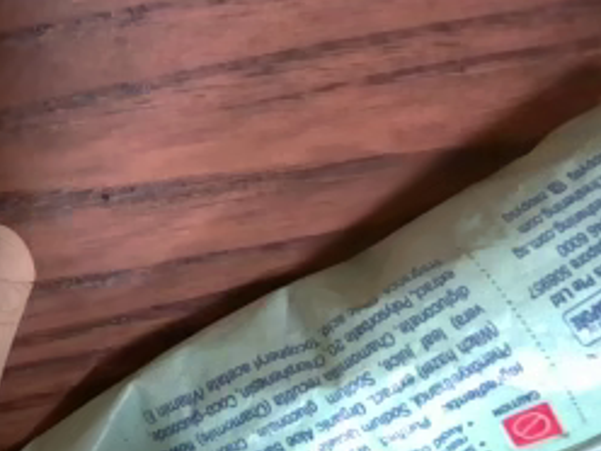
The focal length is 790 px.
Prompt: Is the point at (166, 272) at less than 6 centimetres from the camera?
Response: Nope

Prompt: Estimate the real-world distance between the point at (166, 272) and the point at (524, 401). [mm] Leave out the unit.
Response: 44

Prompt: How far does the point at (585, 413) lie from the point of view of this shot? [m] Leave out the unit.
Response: 0.097

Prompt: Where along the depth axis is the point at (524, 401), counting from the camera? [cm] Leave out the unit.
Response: 9.5

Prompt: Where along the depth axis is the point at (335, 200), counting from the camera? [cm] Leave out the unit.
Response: 10.7

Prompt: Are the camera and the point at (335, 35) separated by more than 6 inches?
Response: Nope

